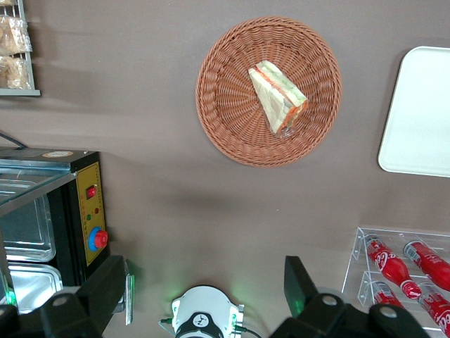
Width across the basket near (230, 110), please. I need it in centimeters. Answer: 29.3cm
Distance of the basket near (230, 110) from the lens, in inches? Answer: 23.8in
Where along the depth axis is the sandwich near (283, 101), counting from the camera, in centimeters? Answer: 48.7cm
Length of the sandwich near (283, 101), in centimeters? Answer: 13.6cm
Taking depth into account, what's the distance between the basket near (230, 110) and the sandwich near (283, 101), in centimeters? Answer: 15.1cm
